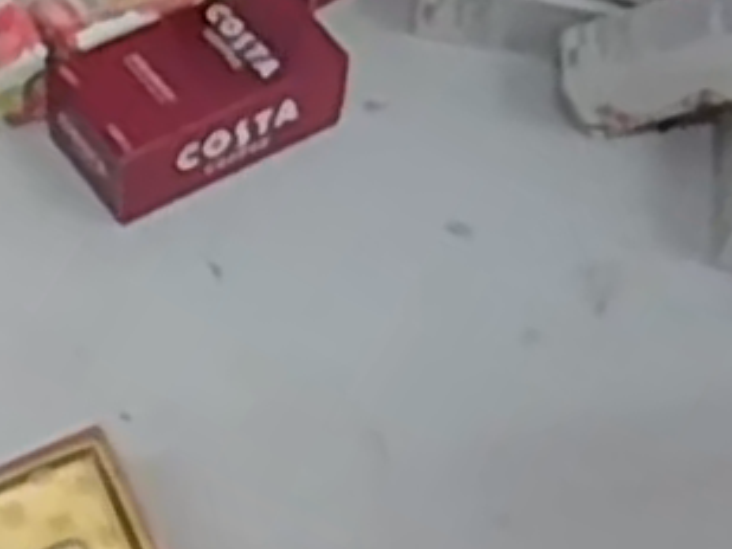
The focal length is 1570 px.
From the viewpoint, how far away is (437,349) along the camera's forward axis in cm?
58.7

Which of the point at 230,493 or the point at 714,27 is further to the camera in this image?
the point at 714,27

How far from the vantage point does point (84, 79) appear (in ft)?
1.945

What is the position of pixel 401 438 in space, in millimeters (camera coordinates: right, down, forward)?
(13, 58, 563)

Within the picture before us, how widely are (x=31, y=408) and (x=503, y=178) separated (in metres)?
0.213

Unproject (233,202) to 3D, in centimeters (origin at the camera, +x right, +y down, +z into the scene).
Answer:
(-5.3, -2.9, 62.4)

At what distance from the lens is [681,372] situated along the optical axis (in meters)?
0.592

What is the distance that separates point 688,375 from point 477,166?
0.397 ft

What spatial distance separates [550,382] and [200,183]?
15.4 cm

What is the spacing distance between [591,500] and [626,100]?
0.577ft

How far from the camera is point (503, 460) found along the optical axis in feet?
1.844

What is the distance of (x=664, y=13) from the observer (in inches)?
24.65

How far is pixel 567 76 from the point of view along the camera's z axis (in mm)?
646

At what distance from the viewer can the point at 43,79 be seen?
60.7cm

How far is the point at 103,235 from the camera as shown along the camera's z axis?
0.601 metres

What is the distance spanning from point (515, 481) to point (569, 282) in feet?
0.297

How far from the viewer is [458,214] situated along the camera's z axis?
628 millimetres

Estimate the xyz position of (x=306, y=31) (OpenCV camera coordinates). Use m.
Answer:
(-0.023, -0.096, 0.615)

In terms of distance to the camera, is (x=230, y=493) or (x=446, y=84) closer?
(x=230, y=493)

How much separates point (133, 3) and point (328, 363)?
16.8 centimetres
